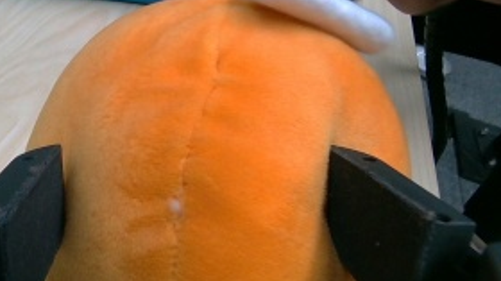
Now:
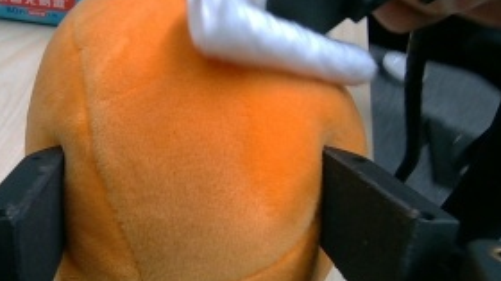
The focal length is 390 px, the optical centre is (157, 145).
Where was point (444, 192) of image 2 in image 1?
[471, 186]
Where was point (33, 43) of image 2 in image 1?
[90, 15]
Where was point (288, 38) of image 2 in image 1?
moved
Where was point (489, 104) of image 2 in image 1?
out of view
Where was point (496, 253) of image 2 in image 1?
on the gripper
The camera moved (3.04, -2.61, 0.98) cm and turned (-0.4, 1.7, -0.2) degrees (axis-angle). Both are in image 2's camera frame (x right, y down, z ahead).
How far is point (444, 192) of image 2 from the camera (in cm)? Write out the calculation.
Match in image 1: (471, 186)
Lens distortion: small
Corrected for the turn = (471, 186) rotated by (0.4, -1.7, 0.2) degrees = (452, 183)
Shift in y = 183 − 192 = -9 px, too small to triangulate
Depth ≈ 112.0 cm
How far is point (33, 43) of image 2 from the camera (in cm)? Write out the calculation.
Match in image 1: (90, 15)
Lens distortion: small
Corrected for the turn = (90, 15) rotated by (0.4, -1.7, 0.2) degrees = (78, 11)
Shift in x = 78 − 33 = 45 px
Pixels from centre = 78 − 157 = -79 px
Depth = (focal length × move right − pixels from centre × move ahead) / shift = (390 × 3.04 − (-79) × 0.98) / 45 = (1185.6 − (-77.42)) / 45 = 1263.02 / 45 = 28.1 cm
